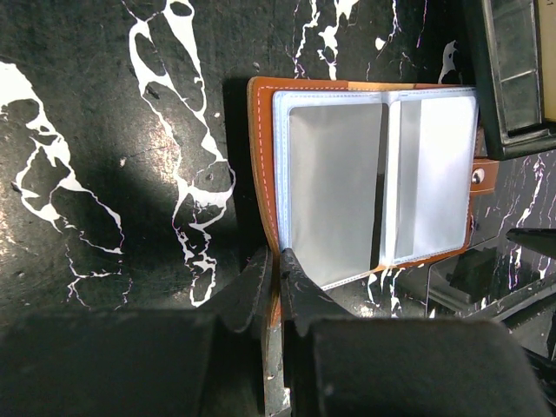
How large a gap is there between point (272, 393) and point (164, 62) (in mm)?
171

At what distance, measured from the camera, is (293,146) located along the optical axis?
13.9 cm

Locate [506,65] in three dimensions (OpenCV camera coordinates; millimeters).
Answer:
(115, -74, 169)

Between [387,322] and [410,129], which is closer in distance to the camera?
[387,322]

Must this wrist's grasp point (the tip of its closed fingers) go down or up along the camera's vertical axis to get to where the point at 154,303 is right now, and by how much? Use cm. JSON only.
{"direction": "down", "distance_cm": 1.8}

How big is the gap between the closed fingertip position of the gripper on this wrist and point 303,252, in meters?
0.01

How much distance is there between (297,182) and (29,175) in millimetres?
96

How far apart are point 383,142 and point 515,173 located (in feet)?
0.55

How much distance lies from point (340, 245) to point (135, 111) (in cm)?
10.7

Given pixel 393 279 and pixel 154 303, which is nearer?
pixel 154 303

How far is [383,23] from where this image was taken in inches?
6.46

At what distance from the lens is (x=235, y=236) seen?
0.15m

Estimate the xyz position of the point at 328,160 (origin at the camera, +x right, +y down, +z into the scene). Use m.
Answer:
(0.022, -0.023, 0.152)

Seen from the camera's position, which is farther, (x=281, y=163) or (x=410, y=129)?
(x=410, y=129)

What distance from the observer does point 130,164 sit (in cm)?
12.2

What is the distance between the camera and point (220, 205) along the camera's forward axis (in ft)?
0.47

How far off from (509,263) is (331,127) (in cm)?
24.7

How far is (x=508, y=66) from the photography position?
0.555 ft

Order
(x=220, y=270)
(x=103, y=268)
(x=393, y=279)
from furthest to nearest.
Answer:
(x=393, y=279)
(x=220, y=270)
(x=103, y=268)

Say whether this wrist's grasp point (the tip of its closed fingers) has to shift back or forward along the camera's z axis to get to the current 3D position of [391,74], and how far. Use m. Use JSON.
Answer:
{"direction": "forward", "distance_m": 0.025}

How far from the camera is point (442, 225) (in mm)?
196

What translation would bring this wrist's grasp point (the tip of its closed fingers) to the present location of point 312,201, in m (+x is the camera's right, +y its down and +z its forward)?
(0.017, -0.024, 0.003)

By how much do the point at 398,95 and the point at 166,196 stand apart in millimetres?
117

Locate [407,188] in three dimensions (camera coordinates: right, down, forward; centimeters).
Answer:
(6.8, -1.3, 17.9)

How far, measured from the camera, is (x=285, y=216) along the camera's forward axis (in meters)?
0.14

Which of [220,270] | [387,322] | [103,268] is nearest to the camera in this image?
[387,322]

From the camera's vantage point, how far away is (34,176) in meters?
0.11
